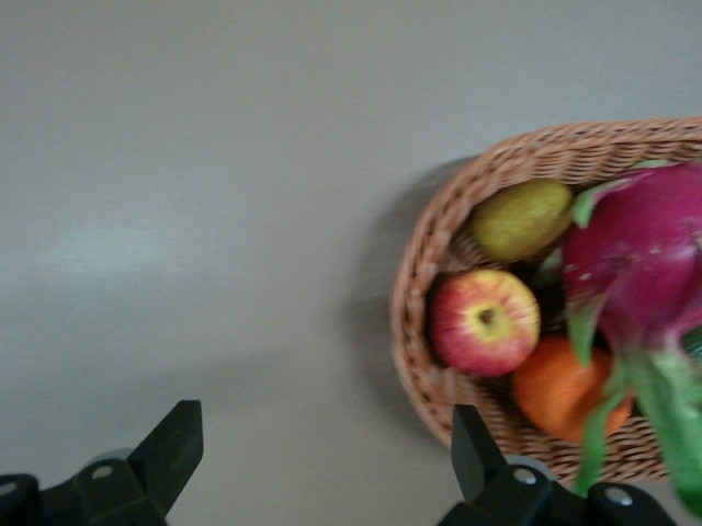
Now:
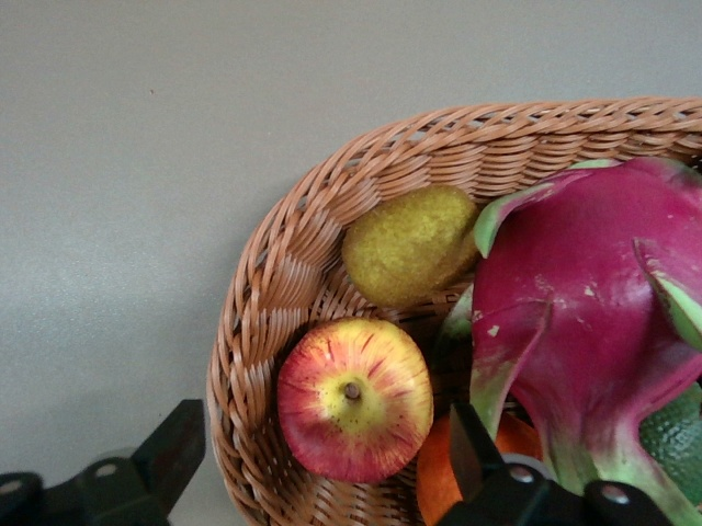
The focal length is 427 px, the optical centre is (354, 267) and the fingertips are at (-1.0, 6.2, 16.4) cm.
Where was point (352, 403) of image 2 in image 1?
[486, 323]
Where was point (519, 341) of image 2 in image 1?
[604, 283]
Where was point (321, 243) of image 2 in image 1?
[460, 218]
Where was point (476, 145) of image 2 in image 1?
[573, 151]
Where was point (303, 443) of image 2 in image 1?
[455, 348]
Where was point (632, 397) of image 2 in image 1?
[678, 317]
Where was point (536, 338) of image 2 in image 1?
[617, 280]
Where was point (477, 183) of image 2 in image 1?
[565, 176]
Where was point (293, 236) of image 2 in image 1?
[453, 214]
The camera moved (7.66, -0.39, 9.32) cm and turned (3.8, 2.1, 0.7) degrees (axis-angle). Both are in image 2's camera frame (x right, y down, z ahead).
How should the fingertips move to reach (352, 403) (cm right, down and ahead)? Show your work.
Same point in image 1: (486, 323)
Lens distortion: small
With the camera's turn undone = (486, 323) rotated by (-3.8, -2.1, -0.7) degrees = (471, 350)
Shift in x = 471 − 352 = 119 px
Pixels from centre = 471 − 354 = 117 px
Depth = (focal length × move right − pixels from centre × move ahead) / shift = (427 × 7.66 − 117 × 9.32) / 119 = (3270.82 − 1090.44) / 119 = 2180.38 / 119 = 18.3 cm
Right of the camera = (x − centre x) × depth / focal length = (352 − 354) × 18.3 / 427 = -0.1 cm
Down from the camera = (y − centre y) × depth / focal length = (403 − 267) × 18.3 / 427 = 5.8 cm
Offset = (right, down, depth) − fingertips = (-0.1, 5.8, 18.3) − (-1.0, 6.2, 16.4) = (0.9, -0.4, 1.9) cm
Between the fingers? no
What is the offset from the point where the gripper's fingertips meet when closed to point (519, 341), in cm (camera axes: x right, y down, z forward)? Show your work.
Same point in image 1: (604, 283)
Lens distortion: small
With the camera's turn undone = (604, 283) rotated by (-3.8, -2.1, -0.7) degrees = (585, 308)
Shift in x = 585 − 519 = 66 px
Pixels from centre = 585 − 354 = 231 px
Depth = (focal length × move right − pixels from centre × move ahead) / shift = (427 × 7.66 − 231 × 9.32) / 66 = (3270.82 − 2152.92) / 66 = 1117.9 / 66 = 16.9 cm
Right of the camera = (x − centre x) × depth / focal length = (519 − 354) × 16.9 / 427 = 6.5 cm
Down from the camera = (y − centre y) × depth / focal length = (341 − 267) × 16.9 / 427 = 2.9 cm
Offset = (right, down, depth) − fingertips = (6.5, 2.9, 16.9) − (-1.0, 6.2, 16.4) = (7.5, -3.3, 0.5) cm
Between the fingers? no
